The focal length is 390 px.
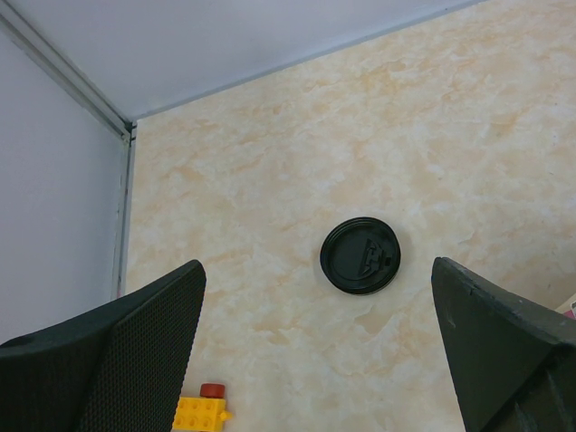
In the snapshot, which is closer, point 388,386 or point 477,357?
point 477,357

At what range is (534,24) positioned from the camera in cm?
56.3

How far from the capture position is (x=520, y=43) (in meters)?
0.55

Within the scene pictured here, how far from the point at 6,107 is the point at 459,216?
61.1cm

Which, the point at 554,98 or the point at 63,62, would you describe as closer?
the point at 554,98

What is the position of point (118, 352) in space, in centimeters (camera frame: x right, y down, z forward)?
(-3.7, 3.0, 8.8)

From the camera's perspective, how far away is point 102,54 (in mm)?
661

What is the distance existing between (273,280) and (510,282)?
0.28 m

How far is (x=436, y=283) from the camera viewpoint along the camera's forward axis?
13.8 cm

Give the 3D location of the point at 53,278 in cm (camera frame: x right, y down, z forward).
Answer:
(-31.0, 8.3, 54.1)

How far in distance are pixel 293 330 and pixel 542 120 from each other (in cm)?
41.7

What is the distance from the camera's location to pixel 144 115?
75.3 centimetres

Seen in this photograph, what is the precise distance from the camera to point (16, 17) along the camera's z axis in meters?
0.58

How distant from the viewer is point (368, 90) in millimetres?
602

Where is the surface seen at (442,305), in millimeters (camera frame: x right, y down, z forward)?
(54, 31, 132)

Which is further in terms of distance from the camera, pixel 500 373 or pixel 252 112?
pixel 252 112

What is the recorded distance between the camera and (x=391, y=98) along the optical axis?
581 millimetres

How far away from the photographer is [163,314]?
0.366ft

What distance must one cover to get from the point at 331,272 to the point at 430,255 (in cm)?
11.9

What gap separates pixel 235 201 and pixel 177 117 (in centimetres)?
23.5

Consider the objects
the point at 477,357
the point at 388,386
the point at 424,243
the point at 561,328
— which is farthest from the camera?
the point at 424,243

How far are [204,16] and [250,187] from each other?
0.29 metres

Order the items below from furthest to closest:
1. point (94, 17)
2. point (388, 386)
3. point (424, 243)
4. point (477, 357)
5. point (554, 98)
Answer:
point (94, 17) > point (554, 98) > point (424, 243) > point (388, 386) > point (477, 357)
